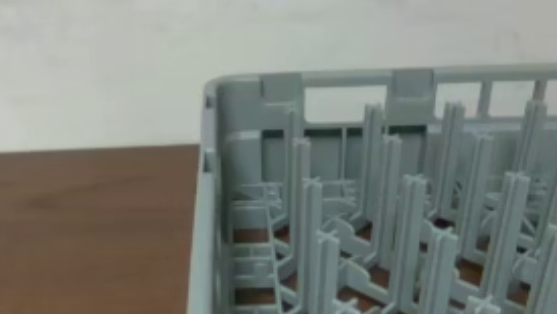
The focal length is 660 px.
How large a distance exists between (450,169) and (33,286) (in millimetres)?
308

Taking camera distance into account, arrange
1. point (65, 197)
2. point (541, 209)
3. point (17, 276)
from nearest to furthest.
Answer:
1. point (17, 276)
2. point (541, 209)
3. point (65, 197)

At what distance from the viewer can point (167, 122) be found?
2.010ft

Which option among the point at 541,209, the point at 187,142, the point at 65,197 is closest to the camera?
the point at 541,209

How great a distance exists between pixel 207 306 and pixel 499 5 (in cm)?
46.6

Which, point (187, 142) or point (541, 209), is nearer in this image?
point (541, 209)

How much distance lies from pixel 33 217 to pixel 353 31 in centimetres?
31.4

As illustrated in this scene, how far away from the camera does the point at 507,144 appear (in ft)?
1.623

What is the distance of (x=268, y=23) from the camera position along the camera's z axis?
0.587 metres

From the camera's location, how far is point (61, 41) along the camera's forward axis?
57.4 centimetres

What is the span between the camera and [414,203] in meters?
0.353

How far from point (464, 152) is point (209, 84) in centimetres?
19.4

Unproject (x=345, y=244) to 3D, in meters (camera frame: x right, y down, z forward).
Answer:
(0.043, 0.059, 0.439)

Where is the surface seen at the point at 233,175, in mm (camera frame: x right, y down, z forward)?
(-35, 15, 499)

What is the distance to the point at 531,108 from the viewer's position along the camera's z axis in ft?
1.584

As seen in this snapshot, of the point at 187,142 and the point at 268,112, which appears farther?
the point at 187,142

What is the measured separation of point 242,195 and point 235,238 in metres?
0.045

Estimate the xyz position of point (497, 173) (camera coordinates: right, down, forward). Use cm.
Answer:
(16.0, 1.3, 50.2)

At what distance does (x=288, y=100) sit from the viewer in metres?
0.490

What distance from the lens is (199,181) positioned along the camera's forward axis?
326mm

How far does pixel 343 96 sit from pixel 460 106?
113 millimetres

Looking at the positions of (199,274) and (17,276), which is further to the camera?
(17,276)

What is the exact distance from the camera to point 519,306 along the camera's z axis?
1.242 feet
